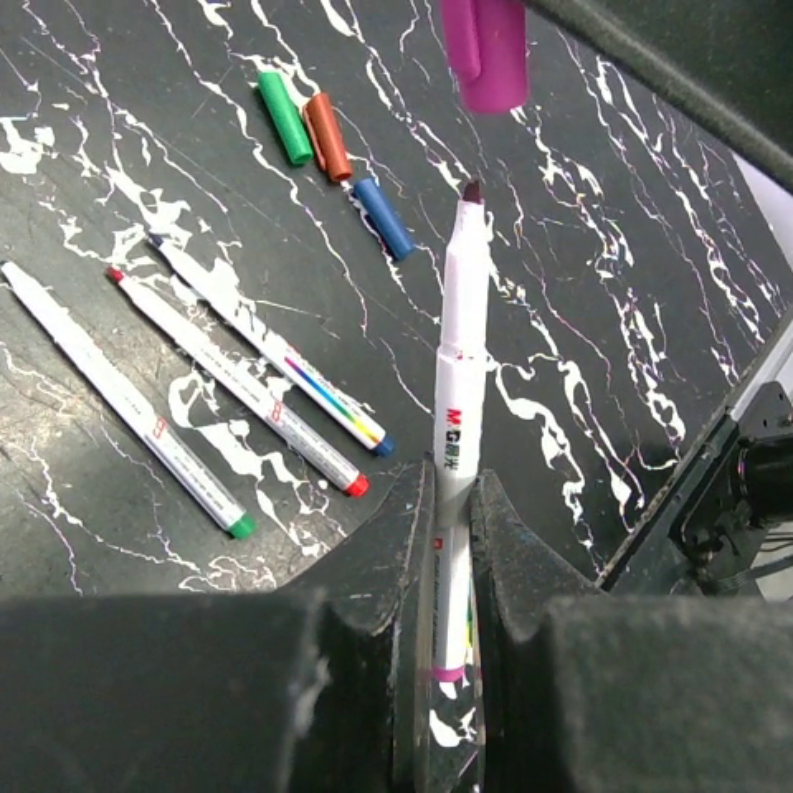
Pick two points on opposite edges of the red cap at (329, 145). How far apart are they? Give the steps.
True size ≈ 4.3 cm
Edge pixels: (312, 96), (341, 180)
Size in the image = √((341 − 312)² + (180 − 96)²) = 89 px
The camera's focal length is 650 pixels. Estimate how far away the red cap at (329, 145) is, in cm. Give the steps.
Distance = focal length × true size / size in the image = 650 × 4.3 / 89 = 31.4 cm
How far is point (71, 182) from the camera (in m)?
0.247
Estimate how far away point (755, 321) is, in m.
0.548
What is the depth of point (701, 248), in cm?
51.9
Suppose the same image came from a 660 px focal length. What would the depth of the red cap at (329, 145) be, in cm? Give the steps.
Distance = focal length × true size / size in the image = 660 × 4.3 / 89 = 31.9 cm
